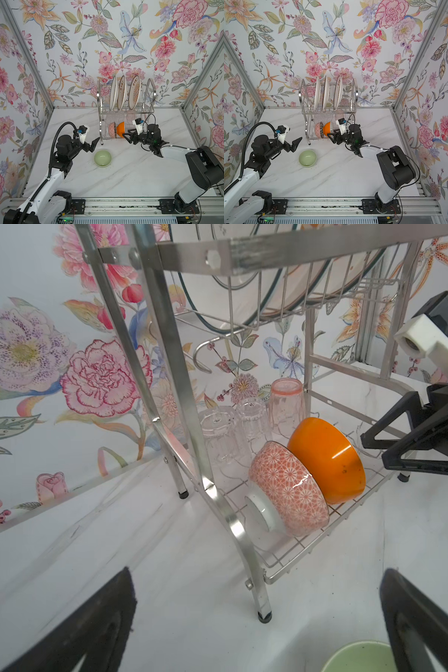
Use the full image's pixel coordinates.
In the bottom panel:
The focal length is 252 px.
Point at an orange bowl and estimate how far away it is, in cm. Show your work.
Position in the image: (327, 457)
Endpoints: (301, 421), (356, 496)
Apparent size = sqrt((356 - 301)^2 + (496 - 421)^2) = 93 px
True size: about 10.8 cm
Distance = focal length * true size / apparent size = 252 * 10.8 / 93 = 29.3 cm
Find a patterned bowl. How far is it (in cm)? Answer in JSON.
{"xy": [284, 491], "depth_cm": 25.9}
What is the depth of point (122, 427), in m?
0.518
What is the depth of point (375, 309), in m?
0.782
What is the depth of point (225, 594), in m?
0.315
